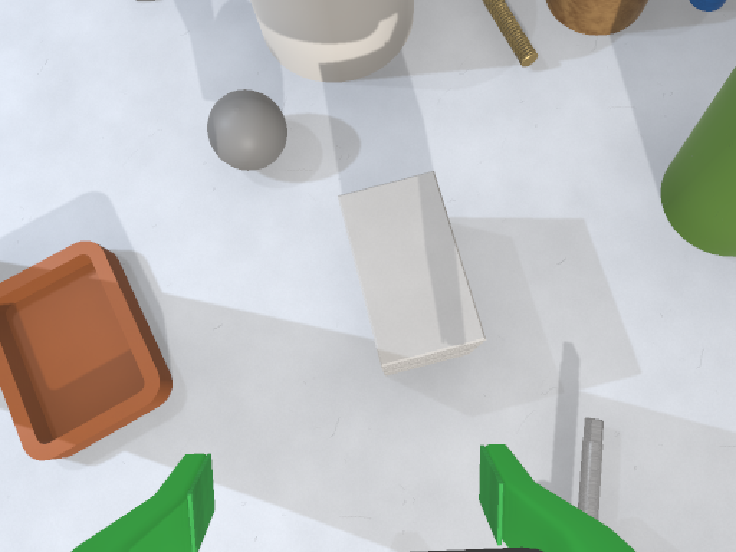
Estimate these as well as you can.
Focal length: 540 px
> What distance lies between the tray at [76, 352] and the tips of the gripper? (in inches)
About 6.8 in from the tray at [76, 352].
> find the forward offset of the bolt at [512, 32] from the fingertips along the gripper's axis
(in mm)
The bolt at [512, 32] is 150 mm ahead.
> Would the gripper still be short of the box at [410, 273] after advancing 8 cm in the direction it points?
nope
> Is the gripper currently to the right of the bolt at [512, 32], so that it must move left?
nope
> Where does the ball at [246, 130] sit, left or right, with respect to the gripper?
Easy: left.
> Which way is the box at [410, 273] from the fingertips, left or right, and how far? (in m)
Roughly 0.025 m right.
